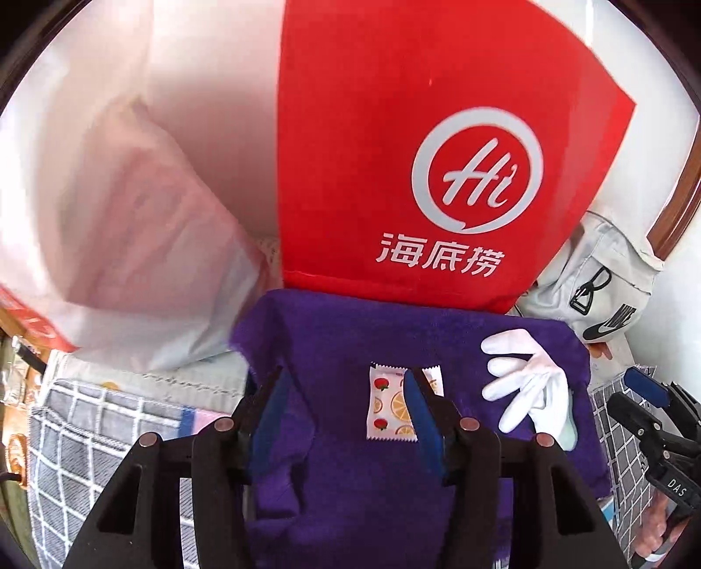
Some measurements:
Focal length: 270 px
the fruit-print sachet near 388,405 depth (from camera):
194 millimetres
the spot at pixel 188,329 depth (from camera):
157 millimetres
the spot at pixel 257,100 depth (from camera):
163 millimetres
the spot at pixel 390,360 depth (from camera):
216 millimetres
the spot at pixel 146,463 depth (from camera):
52 millimetres
the spot at pixel 471,268 depth (from camera):
188 millimetres
3D distance between the fruit-print sachet near 388,405 and the spot at pixel 188,329:
154 millimetres
the spot at pixel 138,218 camera range:
92 millimetres
